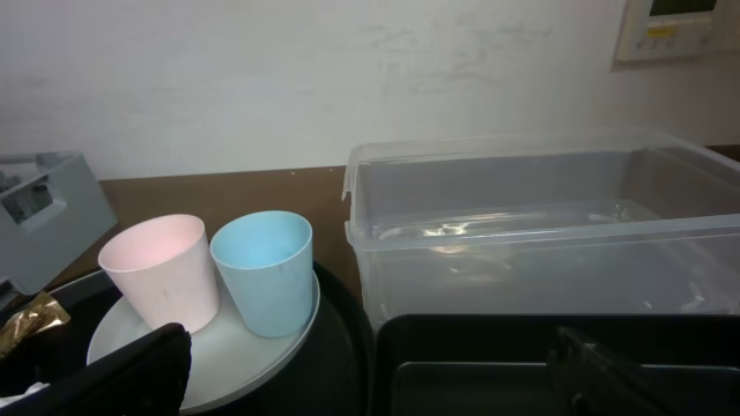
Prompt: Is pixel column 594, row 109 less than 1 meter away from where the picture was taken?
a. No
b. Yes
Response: b

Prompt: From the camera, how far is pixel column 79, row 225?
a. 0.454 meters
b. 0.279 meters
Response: a

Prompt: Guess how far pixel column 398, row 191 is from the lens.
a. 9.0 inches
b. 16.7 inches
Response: b

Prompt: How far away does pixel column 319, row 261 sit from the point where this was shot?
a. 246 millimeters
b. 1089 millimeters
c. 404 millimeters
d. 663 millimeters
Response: c

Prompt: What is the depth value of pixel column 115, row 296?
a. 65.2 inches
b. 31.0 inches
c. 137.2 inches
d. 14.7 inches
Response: d

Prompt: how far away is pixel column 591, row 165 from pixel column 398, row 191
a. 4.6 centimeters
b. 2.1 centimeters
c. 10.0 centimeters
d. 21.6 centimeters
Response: d

